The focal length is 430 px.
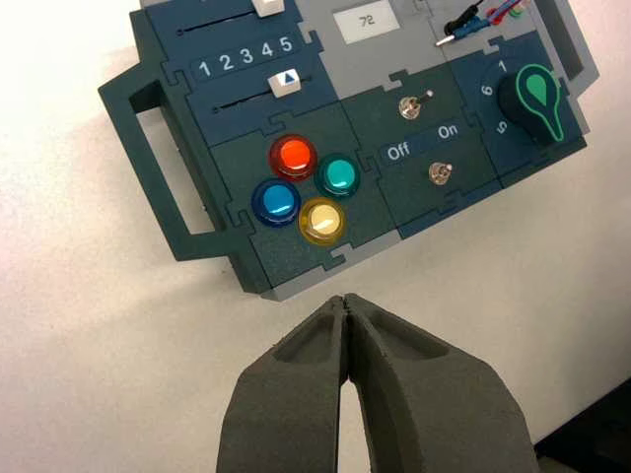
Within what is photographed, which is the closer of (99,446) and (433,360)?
(433,360)

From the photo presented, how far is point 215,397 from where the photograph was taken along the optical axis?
1.126ft

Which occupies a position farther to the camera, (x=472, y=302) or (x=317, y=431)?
(x=472, y=302)

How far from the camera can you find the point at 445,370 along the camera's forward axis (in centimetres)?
8.3

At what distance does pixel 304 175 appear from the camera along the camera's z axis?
0.288 meters

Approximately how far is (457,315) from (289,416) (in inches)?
14.68

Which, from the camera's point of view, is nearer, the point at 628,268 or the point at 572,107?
the point at 572,107

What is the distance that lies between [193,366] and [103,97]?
209 mm

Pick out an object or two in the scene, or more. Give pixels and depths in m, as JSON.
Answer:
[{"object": "green knob", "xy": [537, 99], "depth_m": 0.328}]

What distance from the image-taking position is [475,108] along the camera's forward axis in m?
0.337

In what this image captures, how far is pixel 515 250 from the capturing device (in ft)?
1.438

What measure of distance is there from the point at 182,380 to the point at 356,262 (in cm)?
17.0

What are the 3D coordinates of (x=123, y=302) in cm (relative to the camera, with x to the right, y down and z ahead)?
(-14.9, 5.1, 33.2)

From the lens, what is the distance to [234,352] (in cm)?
35.1

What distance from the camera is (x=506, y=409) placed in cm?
7.1

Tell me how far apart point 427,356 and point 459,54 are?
1.030ft

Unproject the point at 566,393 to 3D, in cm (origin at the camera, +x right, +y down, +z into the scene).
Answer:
(26.2, 16.4, 44.0)

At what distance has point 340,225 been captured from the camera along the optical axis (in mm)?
289
